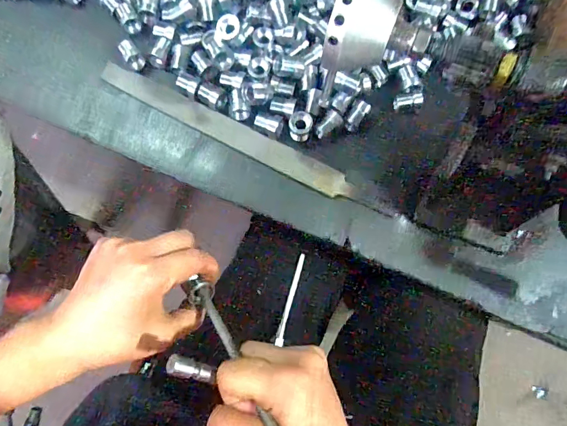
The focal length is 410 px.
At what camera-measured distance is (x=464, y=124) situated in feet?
1.206

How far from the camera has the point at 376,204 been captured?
36.3 centimetres

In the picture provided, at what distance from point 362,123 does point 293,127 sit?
6.2 centimetres

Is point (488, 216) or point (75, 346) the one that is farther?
point (488, 216)

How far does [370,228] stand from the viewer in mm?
364

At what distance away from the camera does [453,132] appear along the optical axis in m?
0.366

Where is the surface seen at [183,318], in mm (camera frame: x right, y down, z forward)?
(-71, 75, 293)

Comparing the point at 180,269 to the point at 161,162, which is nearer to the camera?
the point at 180,269

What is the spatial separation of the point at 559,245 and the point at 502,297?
6.2 cm

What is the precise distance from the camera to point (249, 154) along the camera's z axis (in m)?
0.377

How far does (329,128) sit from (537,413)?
3.053 feet

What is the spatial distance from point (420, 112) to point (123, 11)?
0.978ft

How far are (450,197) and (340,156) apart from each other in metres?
0.103

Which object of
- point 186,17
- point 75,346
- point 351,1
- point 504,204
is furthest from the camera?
point 186,17

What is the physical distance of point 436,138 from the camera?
0.367 m

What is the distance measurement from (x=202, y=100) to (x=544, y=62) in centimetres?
30.2

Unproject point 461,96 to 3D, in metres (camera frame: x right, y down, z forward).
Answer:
(0.161, -0.105, 0.373)

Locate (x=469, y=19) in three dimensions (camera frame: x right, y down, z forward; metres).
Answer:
(0.175, -0.181, 0.388)

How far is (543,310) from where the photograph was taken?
13.67 inches

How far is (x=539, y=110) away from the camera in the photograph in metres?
0.351

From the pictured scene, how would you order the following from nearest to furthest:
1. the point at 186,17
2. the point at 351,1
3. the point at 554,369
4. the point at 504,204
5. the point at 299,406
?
the point at 351,1 < the point at 299,406 < the point at 504,204 < the point at 186,17 < the point at 554,369

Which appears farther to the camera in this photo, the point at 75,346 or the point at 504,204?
the point at 504,204

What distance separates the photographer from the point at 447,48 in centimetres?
38.7
